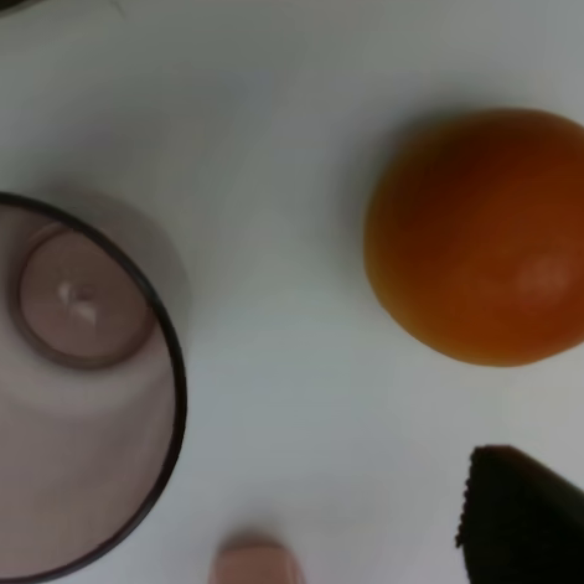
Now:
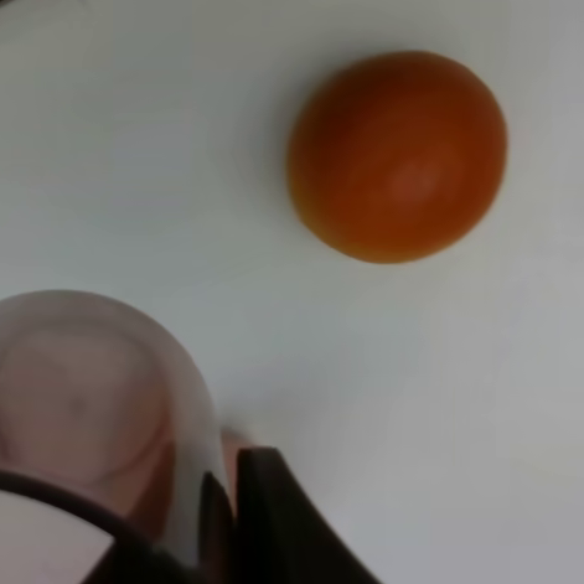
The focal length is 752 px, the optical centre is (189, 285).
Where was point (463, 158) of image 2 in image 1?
[583, 255]
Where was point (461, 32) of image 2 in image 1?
[558, 85]
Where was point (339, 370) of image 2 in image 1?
[378, 460]
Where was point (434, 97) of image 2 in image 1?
[554, 178]
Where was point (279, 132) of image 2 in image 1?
[332, 183]
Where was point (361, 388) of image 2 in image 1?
[402, 483]
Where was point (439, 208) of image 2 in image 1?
[546, 313]
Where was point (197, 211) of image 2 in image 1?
[227, 268]
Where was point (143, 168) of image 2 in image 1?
[166, 213]
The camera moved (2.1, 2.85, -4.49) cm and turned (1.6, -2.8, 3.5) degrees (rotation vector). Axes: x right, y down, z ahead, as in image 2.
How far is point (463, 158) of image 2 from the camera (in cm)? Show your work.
In image 1: (583, 255)
Lens distortion: small
Corrected for the turn = (583, 255) rotated by (-1.6, 2.8, -3.5) degrees = (629, 250)
Disparity in x = 629 − 463 = 166 px
Pixels from centre = 629 − 189 = 440 px
Depth = (focal length × move right − pixels from centre × move ahead) ÷ disparity = (752 × 2.1 − 440 × (-4.49)) ÷ 166 = (1579.2 − (-1975.6)) ÷ 166 = 3554.8 ÷ 166 = 21.4 cm
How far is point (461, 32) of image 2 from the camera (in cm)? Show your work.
In image 1: (558, 85)
Lens distortion: small
Corrected for the turn = (558, 85) rotated by (-1.6, 2.8, -3.5) degrees = (589, 79)
Disparity in x = 589 − 461 = 128 px
Pixels from centre = 589 − 189 = 400 px
Depth = (focal length × move right − pixels from centre × move ahead) ÷ disparity = (752 × 2.1 − 400 × (-4.49)) ÷ 128 = (1579.2 − (-1796)) ÷ 128 = 3375.2 ÷ 128 = 26.4 cm
